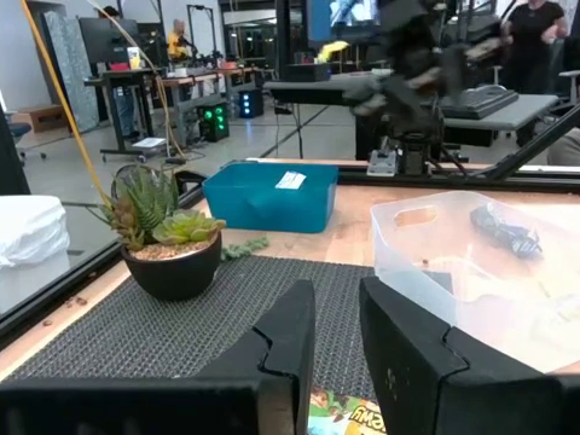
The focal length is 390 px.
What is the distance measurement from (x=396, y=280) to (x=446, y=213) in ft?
0.467

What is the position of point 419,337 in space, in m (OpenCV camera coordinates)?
(0.023, 0.021, 0.069)

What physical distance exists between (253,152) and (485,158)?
10.850 feet

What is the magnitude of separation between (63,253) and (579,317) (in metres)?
1.580

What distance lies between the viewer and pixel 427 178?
699 mm

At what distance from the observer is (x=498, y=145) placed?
942 mm

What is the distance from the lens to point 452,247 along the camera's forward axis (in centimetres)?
46.3

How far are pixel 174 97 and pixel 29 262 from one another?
3270 millimetres

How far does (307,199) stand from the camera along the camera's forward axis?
534 mm

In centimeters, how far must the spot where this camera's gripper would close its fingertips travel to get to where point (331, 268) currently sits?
35.2

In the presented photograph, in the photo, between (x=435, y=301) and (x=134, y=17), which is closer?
(x=435, y=301)

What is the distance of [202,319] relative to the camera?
380 mm

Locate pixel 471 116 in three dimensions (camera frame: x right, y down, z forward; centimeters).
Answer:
(44.6, -24.7, 95.0)

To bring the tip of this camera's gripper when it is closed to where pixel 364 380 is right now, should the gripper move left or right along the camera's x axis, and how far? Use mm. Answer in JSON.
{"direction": "right", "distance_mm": 45}

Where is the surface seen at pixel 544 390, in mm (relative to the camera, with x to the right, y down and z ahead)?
(25, 17, 37)

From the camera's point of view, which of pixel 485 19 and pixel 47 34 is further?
pixel 47 34

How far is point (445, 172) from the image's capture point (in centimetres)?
72.1

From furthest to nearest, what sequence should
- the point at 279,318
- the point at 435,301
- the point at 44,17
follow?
the point at 44,17 → the point at 435,301 → the point at 279,318

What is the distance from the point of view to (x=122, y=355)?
13.23 inches

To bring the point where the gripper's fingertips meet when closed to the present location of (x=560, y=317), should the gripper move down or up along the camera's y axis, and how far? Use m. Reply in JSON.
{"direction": "down", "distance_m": 0.051}

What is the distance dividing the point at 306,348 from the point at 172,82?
432.6cm

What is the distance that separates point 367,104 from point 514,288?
262 mm

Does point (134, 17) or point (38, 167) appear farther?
point (134, 17)

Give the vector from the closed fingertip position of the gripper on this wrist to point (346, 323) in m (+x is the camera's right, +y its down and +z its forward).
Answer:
(0.040, 0.079, 0.255)

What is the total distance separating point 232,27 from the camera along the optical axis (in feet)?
14.601

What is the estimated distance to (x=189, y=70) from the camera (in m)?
4.250

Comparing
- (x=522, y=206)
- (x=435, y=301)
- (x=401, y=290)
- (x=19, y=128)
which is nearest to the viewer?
(x=435, y=301)
